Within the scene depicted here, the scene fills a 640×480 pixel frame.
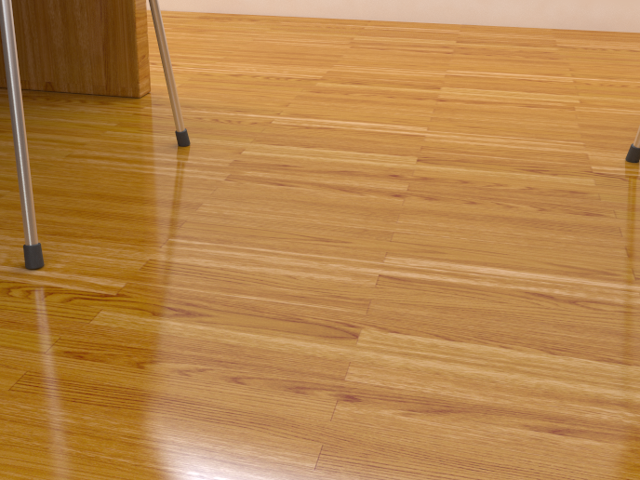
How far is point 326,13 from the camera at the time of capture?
7.26ft

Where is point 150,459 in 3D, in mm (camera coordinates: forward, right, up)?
(532, -110, -142)

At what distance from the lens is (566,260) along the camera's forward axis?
32.9 inches

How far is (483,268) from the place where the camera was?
2.67 feet

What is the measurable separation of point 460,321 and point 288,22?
1573 mm

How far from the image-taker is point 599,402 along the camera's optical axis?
0.61 metres

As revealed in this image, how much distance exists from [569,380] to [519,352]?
5 cm

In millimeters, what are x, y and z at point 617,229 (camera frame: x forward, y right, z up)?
(912, 320, 12)

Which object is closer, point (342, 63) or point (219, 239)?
point (219, 239)

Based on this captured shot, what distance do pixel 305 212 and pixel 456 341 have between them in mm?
301

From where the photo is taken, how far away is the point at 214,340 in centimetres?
67

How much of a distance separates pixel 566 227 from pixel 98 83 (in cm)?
84

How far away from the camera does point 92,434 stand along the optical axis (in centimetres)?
55

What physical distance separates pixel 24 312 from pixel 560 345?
451 mm

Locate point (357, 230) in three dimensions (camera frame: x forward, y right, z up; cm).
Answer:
(89, 4, 1)

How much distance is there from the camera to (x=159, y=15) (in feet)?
3.45

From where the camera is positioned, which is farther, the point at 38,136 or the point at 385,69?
the point at 385,69

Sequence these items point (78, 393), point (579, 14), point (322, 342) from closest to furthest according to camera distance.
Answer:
point (78, 393) → point (322, 342) → point (579, 14)

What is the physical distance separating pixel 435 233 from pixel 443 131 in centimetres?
39

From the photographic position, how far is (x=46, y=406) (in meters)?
0.58

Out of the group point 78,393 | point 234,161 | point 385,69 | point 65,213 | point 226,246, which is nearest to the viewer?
point 78,393

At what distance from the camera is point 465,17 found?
7.04 ft
